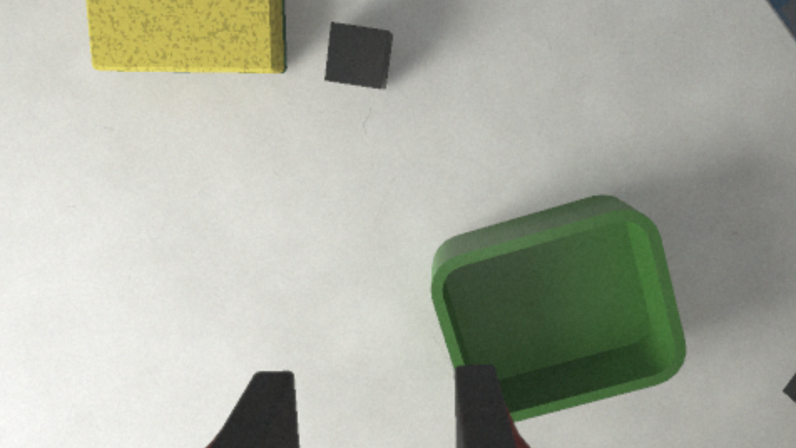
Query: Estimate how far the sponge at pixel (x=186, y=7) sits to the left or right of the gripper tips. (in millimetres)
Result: Left by 104 mm
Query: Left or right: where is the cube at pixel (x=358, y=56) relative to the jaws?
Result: Left
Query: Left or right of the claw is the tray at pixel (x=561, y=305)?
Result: Right
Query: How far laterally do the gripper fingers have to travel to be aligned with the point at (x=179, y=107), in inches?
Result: Left by 4.7 in
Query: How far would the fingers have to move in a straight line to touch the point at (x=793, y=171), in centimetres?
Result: About 30.5 cm
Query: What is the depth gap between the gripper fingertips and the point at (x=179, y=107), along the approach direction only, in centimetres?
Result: About 23.4 cm
